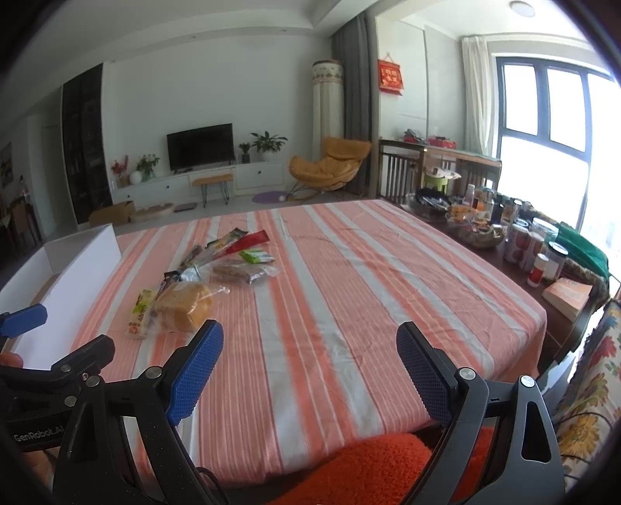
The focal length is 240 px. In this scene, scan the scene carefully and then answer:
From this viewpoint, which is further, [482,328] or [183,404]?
[482,328]

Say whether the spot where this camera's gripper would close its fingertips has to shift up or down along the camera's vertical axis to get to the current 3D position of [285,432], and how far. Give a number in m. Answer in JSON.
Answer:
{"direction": "down", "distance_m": 0.133}

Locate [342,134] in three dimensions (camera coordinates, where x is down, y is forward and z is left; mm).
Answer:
(-1463, 2585, -417)

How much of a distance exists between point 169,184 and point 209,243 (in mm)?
2569

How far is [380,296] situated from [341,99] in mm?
2792

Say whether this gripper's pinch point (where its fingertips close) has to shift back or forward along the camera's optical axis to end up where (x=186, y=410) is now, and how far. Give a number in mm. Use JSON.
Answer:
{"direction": "back", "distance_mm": 64}

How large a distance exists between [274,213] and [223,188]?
2.196 m

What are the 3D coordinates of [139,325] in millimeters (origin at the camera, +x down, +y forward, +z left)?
(102, 281, 250)

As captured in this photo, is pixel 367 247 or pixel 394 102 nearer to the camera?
pixel 367 247

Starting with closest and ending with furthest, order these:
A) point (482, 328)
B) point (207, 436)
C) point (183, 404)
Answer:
point (183, 404)
point (207, 436)
point (482, 328)

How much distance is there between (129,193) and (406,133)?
3366 millimetres

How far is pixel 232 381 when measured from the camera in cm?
23.9

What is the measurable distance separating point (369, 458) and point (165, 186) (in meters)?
3.095

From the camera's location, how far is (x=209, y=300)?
1.069 feet

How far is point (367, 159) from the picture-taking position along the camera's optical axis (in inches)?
97.24

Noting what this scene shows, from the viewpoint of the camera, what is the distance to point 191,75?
6.818ft

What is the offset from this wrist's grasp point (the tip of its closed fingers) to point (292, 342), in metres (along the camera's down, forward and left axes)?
(0.073, 0.165, 0.020)

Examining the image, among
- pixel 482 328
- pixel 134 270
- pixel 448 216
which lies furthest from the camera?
pixel 448 216

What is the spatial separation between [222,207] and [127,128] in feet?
6.044

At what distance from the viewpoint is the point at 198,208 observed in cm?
245.7

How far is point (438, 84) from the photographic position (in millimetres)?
2082

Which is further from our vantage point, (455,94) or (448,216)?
(455,94)

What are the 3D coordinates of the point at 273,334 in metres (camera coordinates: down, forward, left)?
(0.103, 0.306, 0.045)

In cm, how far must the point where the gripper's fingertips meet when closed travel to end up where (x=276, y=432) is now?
14.9

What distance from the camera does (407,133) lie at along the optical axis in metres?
2.134

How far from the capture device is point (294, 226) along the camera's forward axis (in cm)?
63.2

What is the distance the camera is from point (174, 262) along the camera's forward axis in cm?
47.3
